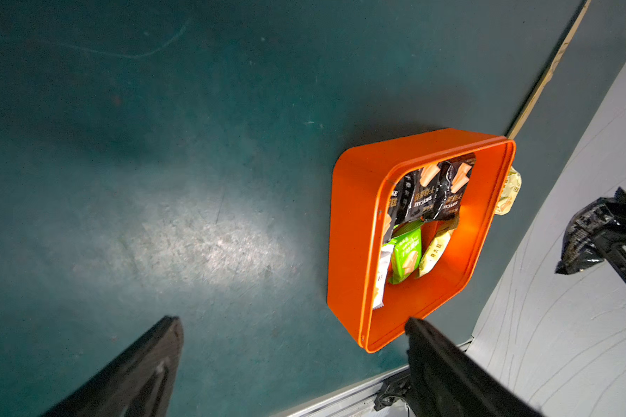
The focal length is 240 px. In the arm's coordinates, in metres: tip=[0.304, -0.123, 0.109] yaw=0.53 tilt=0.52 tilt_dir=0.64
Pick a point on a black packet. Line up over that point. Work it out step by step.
Black packet: pixel (456, 168)
Spot straight below the gripper: (229, 225)
Error right in the picture: about 0.221 m
Error up in the picture: about 0.017 m
Picture right, in the arm's axes = (cos(yaw), sin(yaw)) = (cos(0.53), sin(0.53)) = (0.863, 0.506)
Picture up, in the arm's axes = (-sin(yaw), cos(yaw)) = (-0.506, 0.863)
Move = error right * picture right + error up * picture up = 0.221 * (0.863, 0.506) + 0.017 * (-0.506, 0.863) = (0.182, 0.126) m
New position = tip + move = (0.304, -0.123) + (0.182, 0.126) = (0.486, 0.003) m
Distance to move = sqrt(0.182^2 + 0.126^2) = 0.221 m
Lined up to begin with (within 0.02 m)? 0.221 >= 0.02, so no
